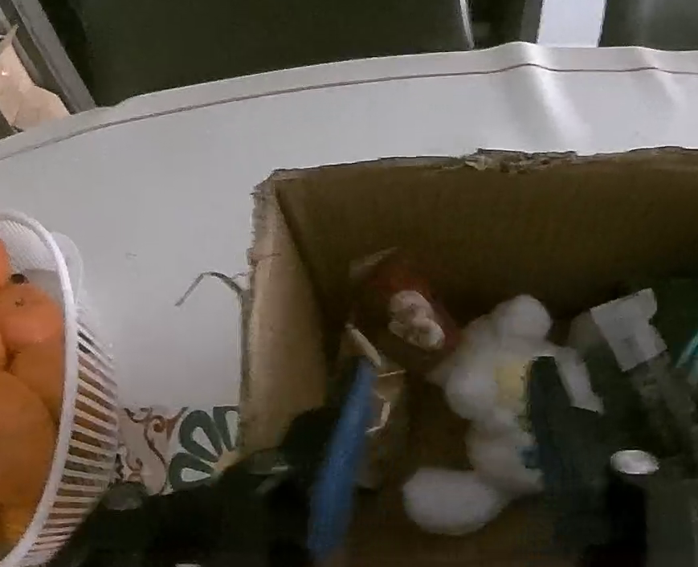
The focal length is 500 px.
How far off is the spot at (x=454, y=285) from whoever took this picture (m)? The camera is 0.227 m from the spot at (x=454, y=285).
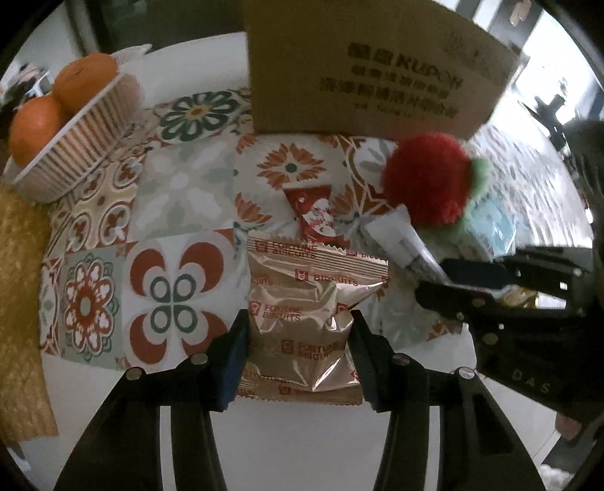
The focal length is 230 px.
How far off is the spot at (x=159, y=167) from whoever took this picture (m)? The camera is 0.172 m from the spot at (x=159, y=167).
